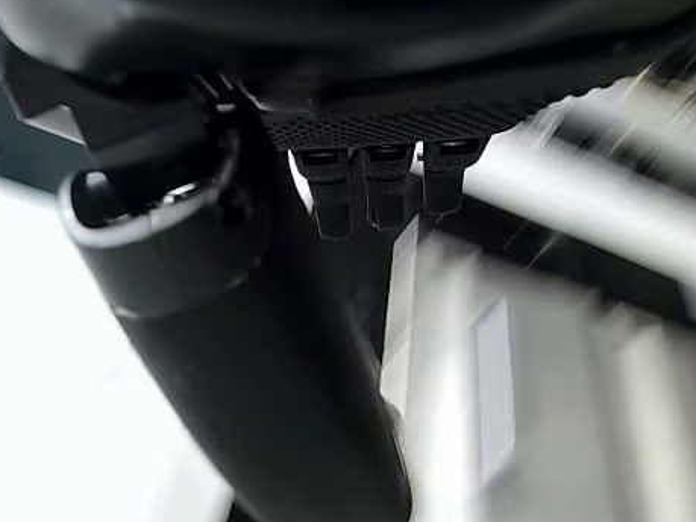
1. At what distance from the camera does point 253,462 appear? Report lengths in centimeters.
Point 253,462 is at a depth of 7.7 cm.
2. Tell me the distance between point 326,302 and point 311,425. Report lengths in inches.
Point 326,302 and point 311,425 are 0.8 in apart.
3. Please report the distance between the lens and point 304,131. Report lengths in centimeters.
Relative to the camera, point 304,131 sits at a depth of 8.4 cm.
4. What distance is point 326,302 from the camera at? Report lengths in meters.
The camera is separated from point 326,302 by 0.071 m.
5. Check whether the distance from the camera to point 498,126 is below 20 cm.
yes
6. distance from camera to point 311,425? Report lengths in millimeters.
Relative to the camera, point 311,425 sits at a depth of 75 mm.
